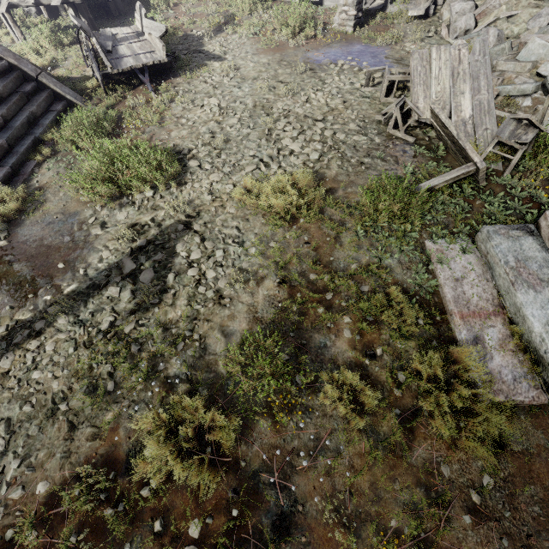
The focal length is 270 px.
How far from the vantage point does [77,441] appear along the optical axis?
3.15m

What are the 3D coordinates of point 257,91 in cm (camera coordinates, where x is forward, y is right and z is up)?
(739, -45, 493)

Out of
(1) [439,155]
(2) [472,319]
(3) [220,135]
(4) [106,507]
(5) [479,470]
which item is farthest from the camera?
(3) [220,135]

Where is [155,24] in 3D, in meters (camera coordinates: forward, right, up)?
(7.35, -3.18, 6.70)

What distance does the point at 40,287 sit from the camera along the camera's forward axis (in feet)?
14.2

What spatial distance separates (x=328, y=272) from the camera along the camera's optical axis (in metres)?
4.21

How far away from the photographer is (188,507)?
281 cm

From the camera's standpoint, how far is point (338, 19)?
914cm

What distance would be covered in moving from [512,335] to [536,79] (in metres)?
6.44

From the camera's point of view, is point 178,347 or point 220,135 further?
point 220,135

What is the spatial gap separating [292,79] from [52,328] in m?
8.13

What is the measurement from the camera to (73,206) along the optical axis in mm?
5324

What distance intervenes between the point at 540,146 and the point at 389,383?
19.4ft

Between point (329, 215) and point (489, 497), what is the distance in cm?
414

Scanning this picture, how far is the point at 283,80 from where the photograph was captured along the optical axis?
25.1 ft

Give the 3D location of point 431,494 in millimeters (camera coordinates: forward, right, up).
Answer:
(3057, 1743, -2450)

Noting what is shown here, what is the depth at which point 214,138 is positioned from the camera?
6301mm

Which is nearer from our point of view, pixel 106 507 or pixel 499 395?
pixel 106 507

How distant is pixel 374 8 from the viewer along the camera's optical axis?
32.6 feet

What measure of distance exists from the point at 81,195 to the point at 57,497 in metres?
4.71

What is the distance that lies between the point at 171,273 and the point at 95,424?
213 cm

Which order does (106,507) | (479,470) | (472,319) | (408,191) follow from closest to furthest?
(106,507) < (479,470) < (472,319) < (408,191)

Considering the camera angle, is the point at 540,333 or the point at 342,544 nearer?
the point at 342,544
